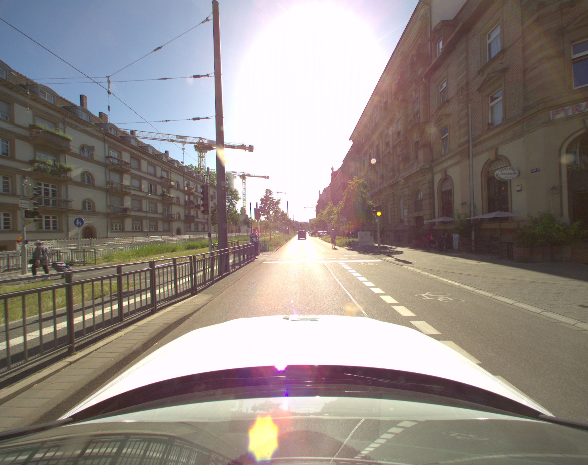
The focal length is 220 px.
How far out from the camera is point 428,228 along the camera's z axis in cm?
1682

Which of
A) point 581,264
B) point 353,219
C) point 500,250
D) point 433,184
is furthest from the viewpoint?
point 353,219

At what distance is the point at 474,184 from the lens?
13118mm

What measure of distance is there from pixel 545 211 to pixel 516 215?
54.5 inches

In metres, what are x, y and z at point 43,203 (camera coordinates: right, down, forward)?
(-25.25, -2.69, 21.83)

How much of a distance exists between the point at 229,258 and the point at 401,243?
18619mm

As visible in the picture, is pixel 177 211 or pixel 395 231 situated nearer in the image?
pixel 395 231

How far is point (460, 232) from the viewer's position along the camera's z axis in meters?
13.0

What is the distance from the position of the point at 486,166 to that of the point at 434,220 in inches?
165

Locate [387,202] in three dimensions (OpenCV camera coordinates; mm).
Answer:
(10969, -3493, 27036)

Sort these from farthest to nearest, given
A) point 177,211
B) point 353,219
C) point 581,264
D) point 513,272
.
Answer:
point 177,211, point 353,219, point 581,264, point 513,272

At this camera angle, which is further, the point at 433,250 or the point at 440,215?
the point at 440,215

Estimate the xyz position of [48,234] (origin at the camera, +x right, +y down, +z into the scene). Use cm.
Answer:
(-2490, 31, 2197)

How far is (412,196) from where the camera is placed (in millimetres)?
20606

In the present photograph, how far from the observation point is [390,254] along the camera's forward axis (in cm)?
1325

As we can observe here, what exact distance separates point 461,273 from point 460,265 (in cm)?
167

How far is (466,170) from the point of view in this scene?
1355 centimetres

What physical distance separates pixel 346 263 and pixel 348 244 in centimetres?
1220

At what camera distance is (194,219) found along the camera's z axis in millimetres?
51758

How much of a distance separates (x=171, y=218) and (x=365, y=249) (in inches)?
1541

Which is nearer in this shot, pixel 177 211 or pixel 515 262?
pixel 515 262

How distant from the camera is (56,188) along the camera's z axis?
2299cm

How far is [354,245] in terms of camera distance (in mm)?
22240
